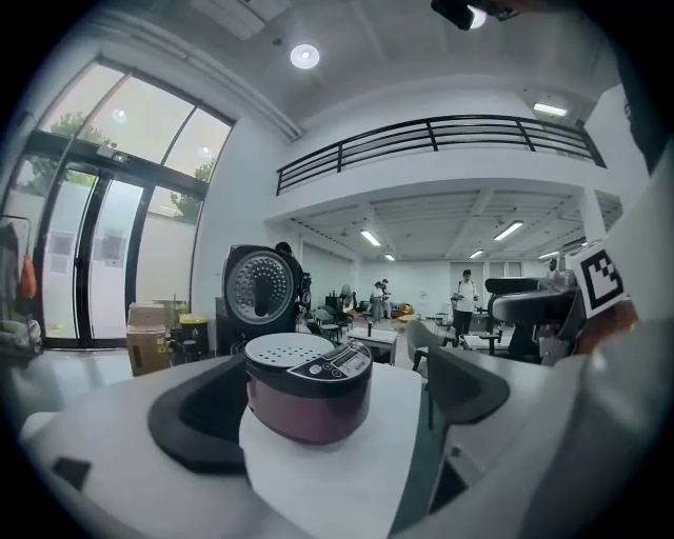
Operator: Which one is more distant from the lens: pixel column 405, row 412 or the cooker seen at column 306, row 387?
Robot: Pixel column 405, row 412.
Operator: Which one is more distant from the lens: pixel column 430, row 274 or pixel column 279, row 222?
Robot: Pixel column 430, row 274.
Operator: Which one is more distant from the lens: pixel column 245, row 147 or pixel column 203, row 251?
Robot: Pixel column 245, row 147.
